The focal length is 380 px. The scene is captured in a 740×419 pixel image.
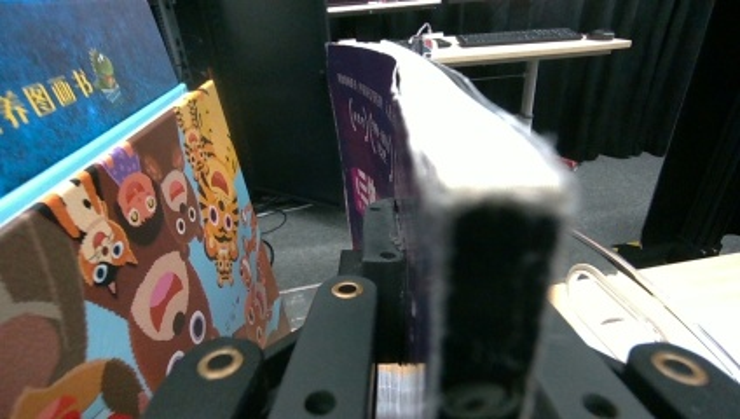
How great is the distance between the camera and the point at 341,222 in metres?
1.872

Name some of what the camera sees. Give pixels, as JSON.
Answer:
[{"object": "blue picture-book cover", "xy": [61, 79]}, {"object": "purple-covered book", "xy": [411, 175]}]
